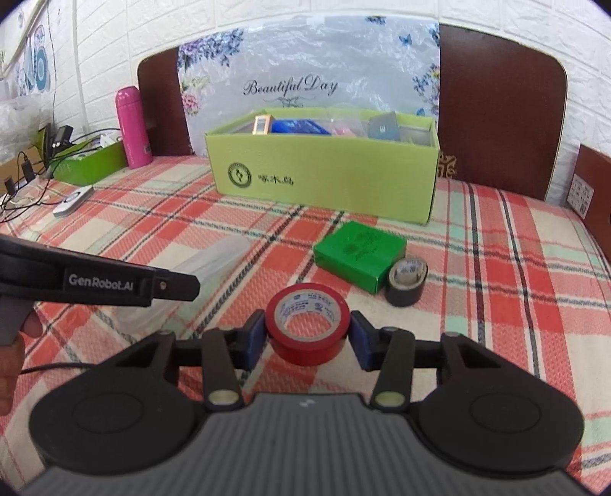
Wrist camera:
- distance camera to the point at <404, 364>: 7.1 centimetres
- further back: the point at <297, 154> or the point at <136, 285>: The point at <297, 154>
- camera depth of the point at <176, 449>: 3.8 centimetres
